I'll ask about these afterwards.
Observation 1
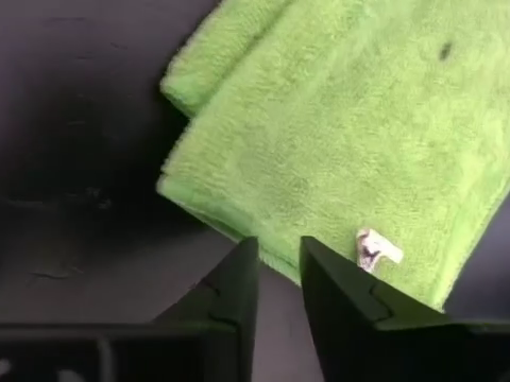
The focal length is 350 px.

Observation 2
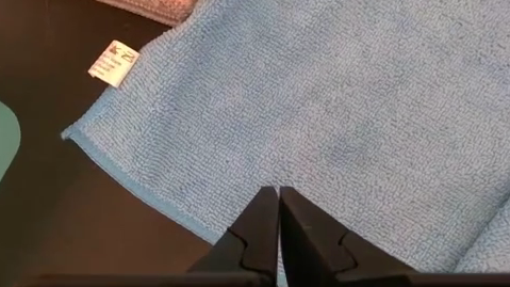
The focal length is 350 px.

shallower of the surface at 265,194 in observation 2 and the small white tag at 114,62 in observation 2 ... the surface at 265,194 in observation 2
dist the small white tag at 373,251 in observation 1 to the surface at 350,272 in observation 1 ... 7.5 centimetres
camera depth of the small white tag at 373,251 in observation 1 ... 14.8 centimetres
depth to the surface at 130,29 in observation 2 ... 17.8 centimetres
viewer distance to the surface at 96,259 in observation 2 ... 17.4 centimetres
